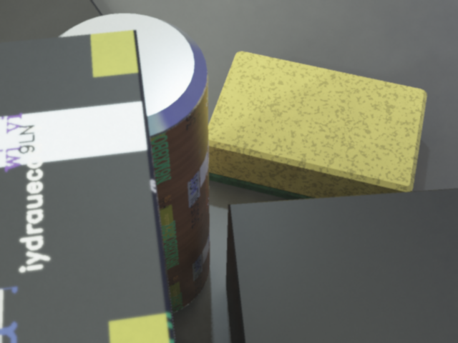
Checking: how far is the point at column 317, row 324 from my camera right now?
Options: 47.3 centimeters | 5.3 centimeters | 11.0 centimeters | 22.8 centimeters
22.8 centimeters
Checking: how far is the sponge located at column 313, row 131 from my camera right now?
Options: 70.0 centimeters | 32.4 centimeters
32.4 centimeters
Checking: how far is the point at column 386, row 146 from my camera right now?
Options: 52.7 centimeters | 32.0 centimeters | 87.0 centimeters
32.0 centimeters
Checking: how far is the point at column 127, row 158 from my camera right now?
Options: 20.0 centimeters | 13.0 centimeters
13.0 centimeters
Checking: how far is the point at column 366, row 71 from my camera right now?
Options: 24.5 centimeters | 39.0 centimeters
39.0 centimeters
